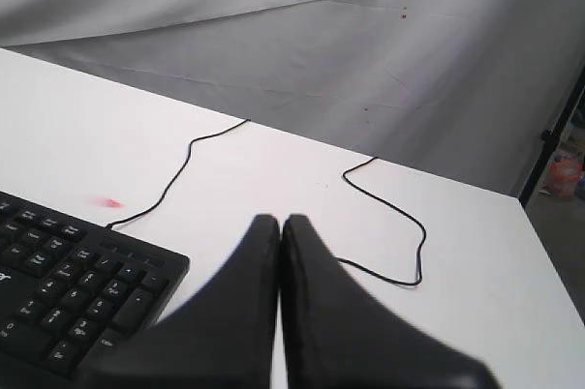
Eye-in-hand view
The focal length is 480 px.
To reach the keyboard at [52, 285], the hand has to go left.
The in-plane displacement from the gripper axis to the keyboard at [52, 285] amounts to 0.152 m to the left and 0.136 m down.
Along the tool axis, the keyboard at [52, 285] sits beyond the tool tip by 0.177 m.
